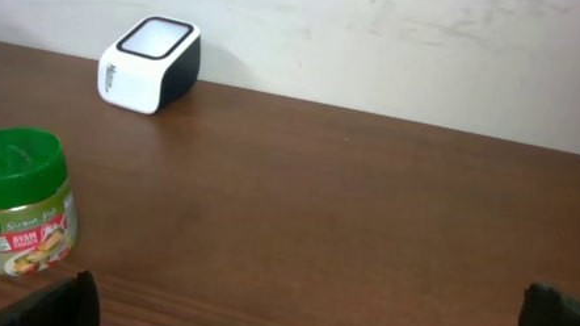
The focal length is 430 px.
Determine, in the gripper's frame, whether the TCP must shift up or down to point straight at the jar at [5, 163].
down
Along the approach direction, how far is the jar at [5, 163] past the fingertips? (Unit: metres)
0.166
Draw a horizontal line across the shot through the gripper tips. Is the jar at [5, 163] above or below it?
above
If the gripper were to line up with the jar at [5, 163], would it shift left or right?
left
